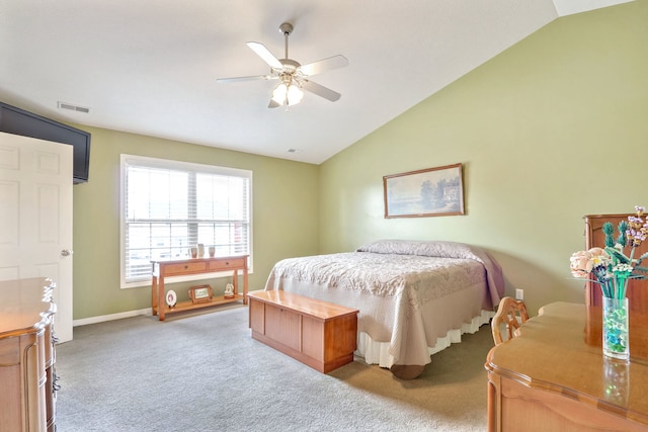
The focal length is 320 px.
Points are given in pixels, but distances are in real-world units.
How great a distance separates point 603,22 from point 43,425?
5185 mm

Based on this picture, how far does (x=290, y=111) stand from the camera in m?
4.35

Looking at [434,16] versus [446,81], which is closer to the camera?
[434,16]

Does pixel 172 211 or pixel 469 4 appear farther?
pixel 172 211

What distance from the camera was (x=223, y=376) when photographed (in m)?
2.54

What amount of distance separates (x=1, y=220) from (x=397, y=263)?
3.81 metres

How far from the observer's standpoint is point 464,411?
2.05 metres

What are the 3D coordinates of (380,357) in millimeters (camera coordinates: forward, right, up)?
(2641, 467, -1178)

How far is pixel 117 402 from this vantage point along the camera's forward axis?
86.2 inches

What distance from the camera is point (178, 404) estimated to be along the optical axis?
2162 millimetres

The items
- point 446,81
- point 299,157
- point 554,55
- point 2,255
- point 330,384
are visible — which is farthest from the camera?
point 299,157

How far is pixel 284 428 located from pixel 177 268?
292cm

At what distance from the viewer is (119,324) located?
390 centimetres

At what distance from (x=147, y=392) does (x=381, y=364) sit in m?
1.79

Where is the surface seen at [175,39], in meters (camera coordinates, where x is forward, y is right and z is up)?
(2.80, -1.31, 1.55)

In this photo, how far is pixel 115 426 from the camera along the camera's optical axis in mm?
1924

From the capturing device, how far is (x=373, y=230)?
5.34 metres

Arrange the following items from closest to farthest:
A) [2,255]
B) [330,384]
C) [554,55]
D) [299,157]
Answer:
[330,384], [2,255], [554,55], [299,157]

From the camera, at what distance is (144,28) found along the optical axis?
264cm

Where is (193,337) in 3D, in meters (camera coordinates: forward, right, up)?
(3.46, -1.42, -1.32)

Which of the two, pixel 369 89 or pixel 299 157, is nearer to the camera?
pixel 369 89

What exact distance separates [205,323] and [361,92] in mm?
3546

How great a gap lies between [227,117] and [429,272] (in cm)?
319
